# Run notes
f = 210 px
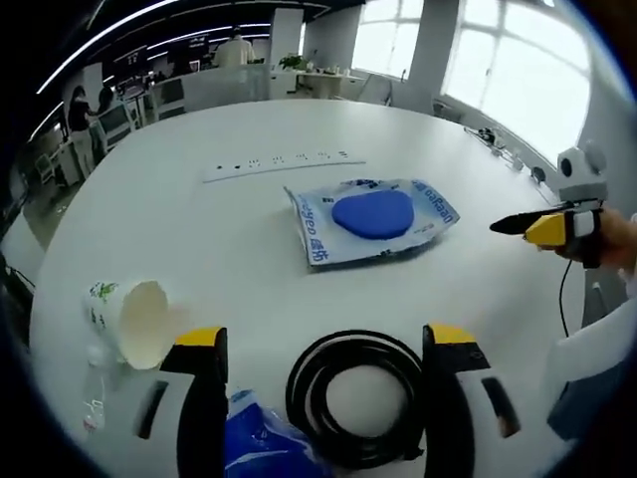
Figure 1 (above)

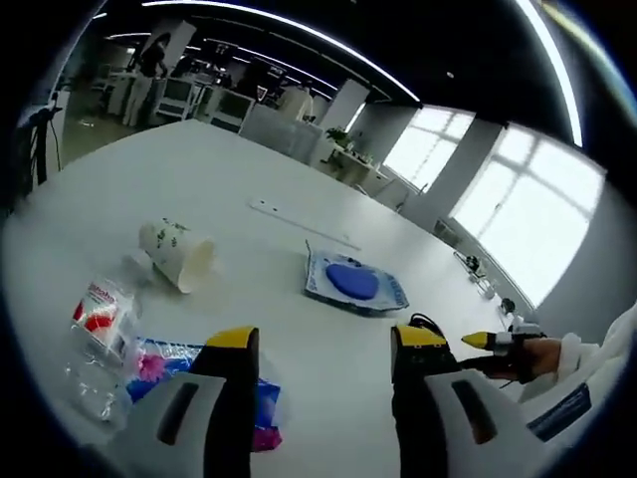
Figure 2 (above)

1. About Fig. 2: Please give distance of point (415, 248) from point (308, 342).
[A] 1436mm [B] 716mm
B
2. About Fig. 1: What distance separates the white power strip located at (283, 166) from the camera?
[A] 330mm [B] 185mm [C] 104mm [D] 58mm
A
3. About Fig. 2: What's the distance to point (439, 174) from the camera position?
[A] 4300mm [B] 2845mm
B
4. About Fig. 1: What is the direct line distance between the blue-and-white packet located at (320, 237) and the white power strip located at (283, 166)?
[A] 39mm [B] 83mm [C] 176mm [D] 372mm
C
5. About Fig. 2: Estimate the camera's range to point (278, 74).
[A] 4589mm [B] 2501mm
B
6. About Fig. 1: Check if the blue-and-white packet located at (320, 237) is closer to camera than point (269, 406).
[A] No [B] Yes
A
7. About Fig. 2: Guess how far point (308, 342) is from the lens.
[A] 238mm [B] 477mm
A
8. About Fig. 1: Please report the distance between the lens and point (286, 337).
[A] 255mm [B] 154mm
B
